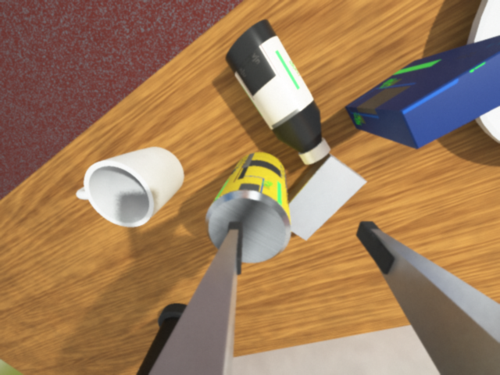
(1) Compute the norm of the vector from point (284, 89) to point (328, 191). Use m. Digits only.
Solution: 0.123
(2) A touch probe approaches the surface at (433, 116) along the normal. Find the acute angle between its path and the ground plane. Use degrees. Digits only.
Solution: 90
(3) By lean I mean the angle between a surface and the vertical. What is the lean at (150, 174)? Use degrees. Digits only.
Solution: 1
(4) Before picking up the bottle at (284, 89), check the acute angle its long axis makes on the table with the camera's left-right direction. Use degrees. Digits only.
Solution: 54
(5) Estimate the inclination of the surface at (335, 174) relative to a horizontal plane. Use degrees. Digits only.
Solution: 0
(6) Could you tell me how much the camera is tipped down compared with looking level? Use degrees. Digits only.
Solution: 65
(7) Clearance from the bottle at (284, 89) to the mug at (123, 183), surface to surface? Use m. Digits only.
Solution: 0.123
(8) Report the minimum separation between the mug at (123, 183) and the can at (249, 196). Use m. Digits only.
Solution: 0.068
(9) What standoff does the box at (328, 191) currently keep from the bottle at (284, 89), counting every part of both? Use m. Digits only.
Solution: 0.008
